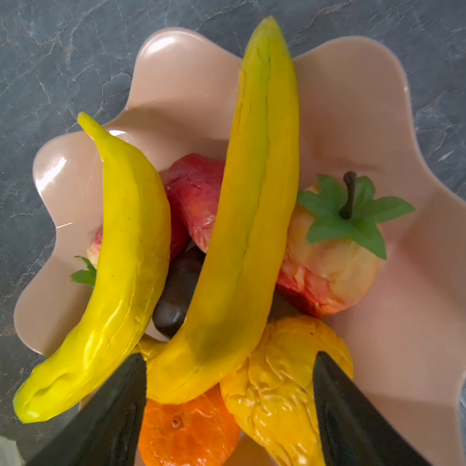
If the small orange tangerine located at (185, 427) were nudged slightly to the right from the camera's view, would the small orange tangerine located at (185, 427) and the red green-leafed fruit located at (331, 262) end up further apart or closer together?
closer together
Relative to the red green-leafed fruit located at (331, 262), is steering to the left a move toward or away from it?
away from
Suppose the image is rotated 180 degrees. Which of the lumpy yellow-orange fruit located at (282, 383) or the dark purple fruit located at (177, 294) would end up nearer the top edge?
the lumpy yellow-orange fruit
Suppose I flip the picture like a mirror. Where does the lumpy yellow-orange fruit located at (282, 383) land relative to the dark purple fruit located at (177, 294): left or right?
left
